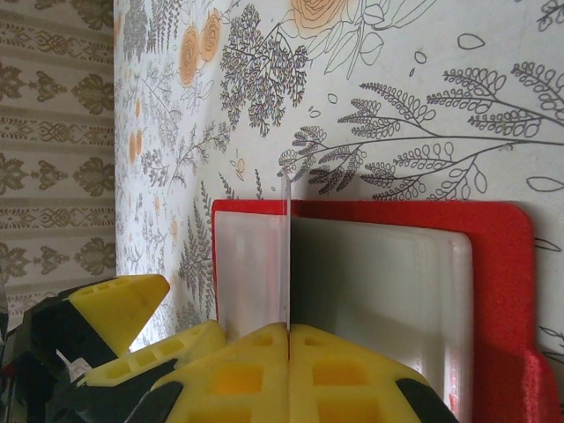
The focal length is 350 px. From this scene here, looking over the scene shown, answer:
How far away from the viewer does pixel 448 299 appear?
0.078 meters

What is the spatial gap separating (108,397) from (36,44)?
0.620m

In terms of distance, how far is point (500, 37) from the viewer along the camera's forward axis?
7.4cm

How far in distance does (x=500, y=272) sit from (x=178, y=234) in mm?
237

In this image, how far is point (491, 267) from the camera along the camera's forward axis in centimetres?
7.3

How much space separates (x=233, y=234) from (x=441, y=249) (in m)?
0.103

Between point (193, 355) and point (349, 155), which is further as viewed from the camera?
point (193, 355)

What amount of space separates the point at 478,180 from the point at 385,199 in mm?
27

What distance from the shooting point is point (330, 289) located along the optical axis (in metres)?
0.114

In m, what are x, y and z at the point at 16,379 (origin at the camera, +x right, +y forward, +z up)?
(-0.132, 0.168, -0.083)

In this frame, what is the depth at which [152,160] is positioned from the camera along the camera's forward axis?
13.26 inches

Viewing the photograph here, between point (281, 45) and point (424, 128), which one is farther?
point (281, 45)

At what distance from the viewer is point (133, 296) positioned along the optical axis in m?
0.246

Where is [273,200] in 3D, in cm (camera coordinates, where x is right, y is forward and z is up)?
(-0.5, 14.5, 0.5)

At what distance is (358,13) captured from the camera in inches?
4.25

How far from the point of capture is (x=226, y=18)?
0.617 feet

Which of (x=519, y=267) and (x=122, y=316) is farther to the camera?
(x=122, y=316)

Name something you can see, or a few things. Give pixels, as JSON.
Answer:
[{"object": "thin sheet", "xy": [288, 256]}]
